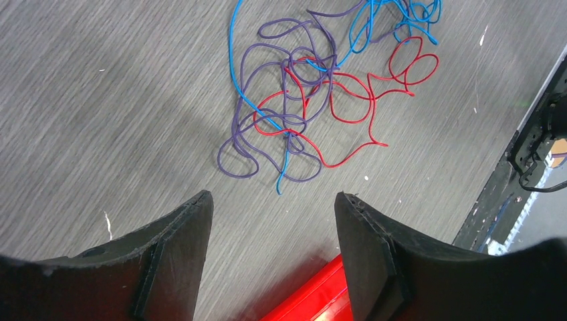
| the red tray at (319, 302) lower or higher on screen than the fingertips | Lower |
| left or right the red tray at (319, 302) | Right |
